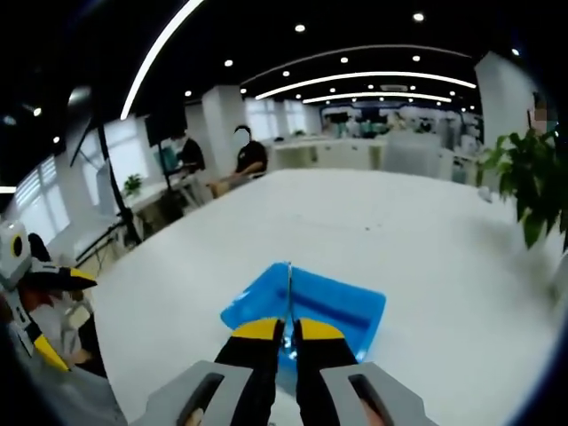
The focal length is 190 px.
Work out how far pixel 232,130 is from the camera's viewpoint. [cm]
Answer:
approx. 306.6 cm
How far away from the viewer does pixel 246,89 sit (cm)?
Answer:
approx. 372.5 cm
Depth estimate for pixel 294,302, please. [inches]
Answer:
approx. 10.6 in
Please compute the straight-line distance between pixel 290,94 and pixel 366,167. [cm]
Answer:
approx. 428.0 cm
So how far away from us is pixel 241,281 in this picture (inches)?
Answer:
approx. 13.0 in
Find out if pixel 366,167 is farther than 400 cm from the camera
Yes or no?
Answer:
no
